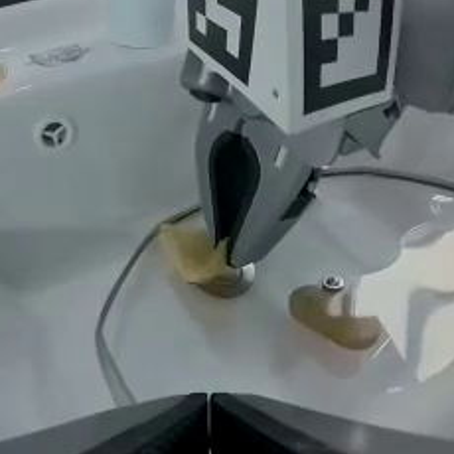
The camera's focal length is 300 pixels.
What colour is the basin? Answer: The basin is white.
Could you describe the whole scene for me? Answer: A grey robotic gripper carrying black-and-white patterned markers is reaching into a glossy white sink, touching a tan, soft-looking piece near a round metal fitting. A thin grey cable or hose curves through the sink behind the gripper, and a round overflow opening is visible on the left. To the right are a brownish rounded shape and a bright, shiny patch, while the dark tips of another gripper show along the bottom edge.
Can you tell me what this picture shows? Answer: A grey robotic gripper with black-and-white square markers reaches down to a yellowish-brown piece of material in a white sink.
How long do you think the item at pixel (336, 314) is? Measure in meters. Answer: Somewhere around 0.058 metres.
